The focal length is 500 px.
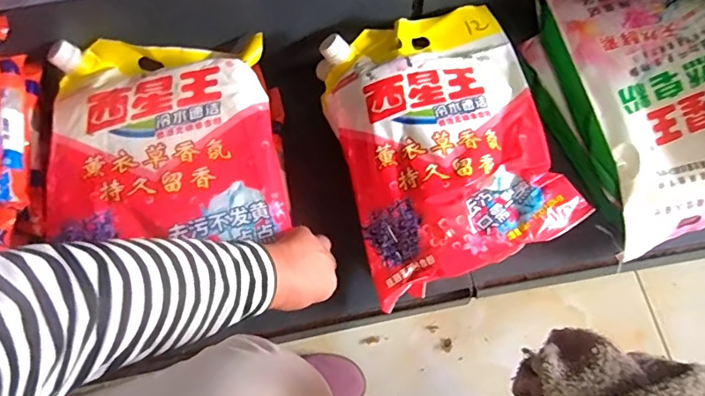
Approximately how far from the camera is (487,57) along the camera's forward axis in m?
0.620

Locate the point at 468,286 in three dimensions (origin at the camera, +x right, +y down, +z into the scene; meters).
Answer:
(0.140, 0.106, 0.592)

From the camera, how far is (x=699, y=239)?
23.55 inches

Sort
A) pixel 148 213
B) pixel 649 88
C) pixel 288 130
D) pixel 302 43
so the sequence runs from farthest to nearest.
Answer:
pixel 288 130 → pixel 302 43 → pixel 649 88 → pixel 148 213

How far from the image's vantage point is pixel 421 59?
0.590 meters

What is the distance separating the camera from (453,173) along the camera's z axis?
1.725 feet

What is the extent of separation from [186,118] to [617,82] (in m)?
0.491

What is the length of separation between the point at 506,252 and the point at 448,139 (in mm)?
137

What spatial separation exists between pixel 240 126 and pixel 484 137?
27.3 centimetres

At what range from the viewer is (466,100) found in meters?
0.568

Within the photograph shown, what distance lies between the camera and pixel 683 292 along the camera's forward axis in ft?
2.392

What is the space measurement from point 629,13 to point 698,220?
0.259 metres

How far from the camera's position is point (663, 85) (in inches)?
22.17

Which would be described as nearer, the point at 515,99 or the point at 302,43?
the point at 515,99

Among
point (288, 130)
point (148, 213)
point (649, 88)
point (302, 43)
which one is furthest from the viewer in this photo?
point (288, 130)

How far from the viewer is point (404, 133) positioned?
0.545 m

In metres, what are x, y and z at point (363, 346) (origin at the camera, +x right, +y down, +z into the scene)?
(0.016, 0.216, 0.720)

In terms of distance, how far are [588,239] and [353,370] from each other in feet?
1.123

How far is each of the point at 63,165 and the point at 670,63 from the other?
27.50 inches

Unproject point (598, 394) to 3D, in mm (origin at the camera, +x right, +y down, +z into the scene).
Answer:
(118, 95, 236)

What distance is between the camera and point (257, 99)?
0.581 meters

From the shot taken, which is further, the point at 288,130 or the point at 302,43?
the point at 288,130

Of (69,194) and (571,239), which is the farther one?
(571,239)
